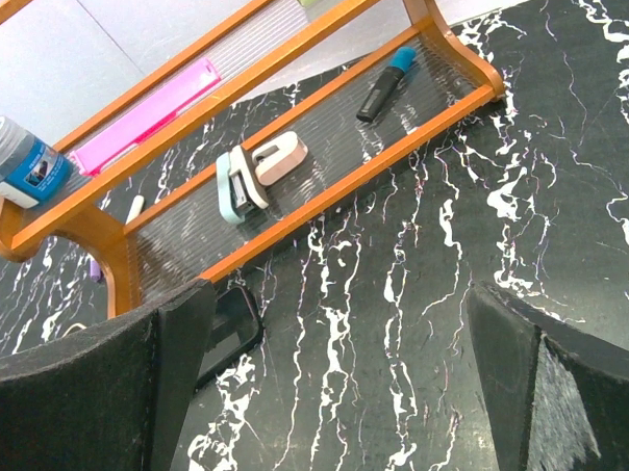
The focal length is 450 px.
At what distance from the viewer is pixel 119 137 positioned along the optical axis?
440mm

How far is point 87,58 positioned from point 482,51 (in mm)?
582

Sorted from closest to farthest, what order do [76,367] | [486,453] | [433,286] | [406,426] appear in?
[76,367]
[486,453]
[406,426]
[433,286]

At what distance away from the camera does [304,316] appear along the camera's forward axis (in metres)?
0.437

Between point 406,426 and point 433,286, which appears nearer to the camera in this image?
point 406,426

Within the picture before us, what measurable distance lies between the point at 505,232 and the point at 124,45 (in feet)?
2.003

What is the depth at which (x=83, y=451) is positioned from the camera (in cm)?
8.4

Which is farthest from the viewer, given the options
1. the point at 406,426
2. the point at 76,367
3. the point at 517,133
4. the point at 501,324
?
the point at 517,133

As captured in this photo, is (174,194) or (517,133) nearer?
(517,133)

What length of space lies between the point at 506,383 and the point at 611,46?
0.458 meters

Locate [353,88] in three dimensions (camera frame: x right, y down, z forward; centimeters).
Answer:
(4.9, -18.3, 56.0)

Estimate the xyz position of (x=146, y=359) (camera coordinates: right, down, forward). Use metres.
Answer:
(-0.038, 0.028, 0.106)

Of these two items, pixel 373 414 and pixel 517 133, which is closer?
pixel 373 414

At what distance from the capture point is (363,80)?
0.557 meters

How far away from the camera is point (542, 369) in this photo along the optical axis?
0.280 ft

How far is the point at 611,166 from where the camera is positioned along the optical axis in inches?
14.00

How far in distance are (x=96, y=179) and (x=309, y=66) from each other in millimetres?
354

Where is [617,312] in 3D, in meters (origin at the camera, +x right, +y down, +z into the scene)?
(0.215, 0.055, 0.298)

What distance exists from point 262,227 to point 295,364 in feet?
0.592

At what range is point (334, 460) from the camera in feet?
1.147

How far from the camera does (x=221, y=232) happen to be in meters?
0.564

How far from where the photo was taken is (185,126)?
415mm

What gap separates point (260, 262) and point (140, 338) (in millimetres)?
403
